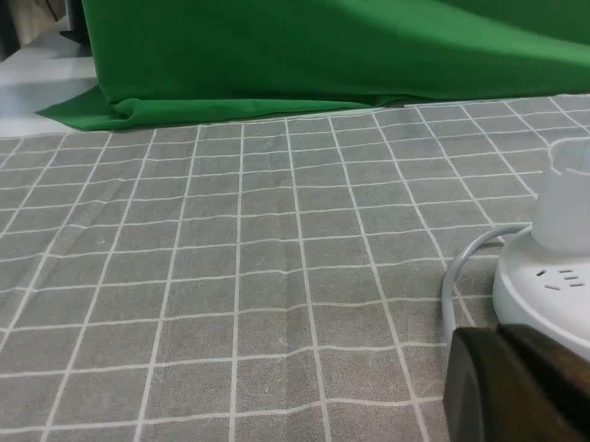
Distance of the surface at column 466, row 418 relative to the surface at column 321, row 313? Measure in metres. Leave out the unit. 0.236
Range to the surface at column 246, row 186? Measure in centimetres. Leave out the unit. 46.7
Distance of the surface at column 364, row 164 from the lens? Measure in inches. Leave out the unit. 19.0
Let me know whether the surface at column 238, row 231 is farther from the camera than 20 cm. Yes
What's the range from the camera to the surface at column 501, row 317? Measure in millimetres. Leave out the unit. 322
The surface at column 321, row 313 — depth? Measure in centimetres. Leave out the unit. 33.9
